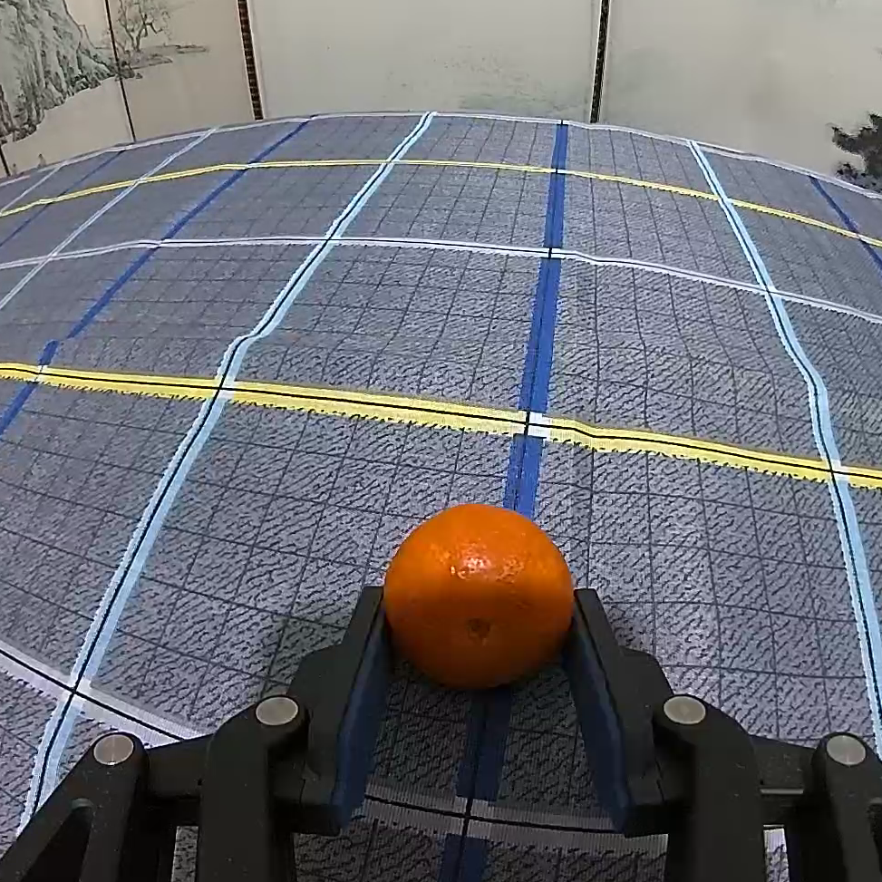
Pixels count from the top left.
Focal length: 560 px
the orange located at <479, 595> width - 3.7 cm
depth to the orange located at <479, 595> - 9.8 cm
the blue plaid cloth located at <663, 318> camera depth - 20.2 cm
